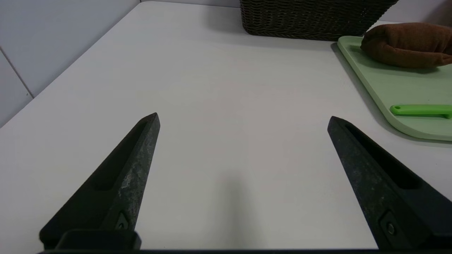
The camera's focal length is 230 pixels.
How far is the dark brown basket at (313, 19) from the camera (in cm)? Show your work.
Real span: about 23.8 cm
Edges: (242, 20), (376, 20)
Apparent span = 376 - 242 = 134 px
Distance from the camera = focal length * real span / apparent span = 230 * 23.8 / 134 = 40.9 cm
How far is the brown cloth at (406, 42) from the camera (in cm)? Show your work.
Real span: about 6.6 cm
Edges: (406, 23), (406, 67)
Apparent span = 67 - 23 = 44 px
Distance from the camera = focal length * real span / apparent span = 230 * 6.6 / 44 = 34.5 cm
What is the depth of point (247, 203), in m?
0.188
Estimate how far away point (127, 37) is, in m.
0.403
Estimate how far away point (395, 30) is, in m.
0.338
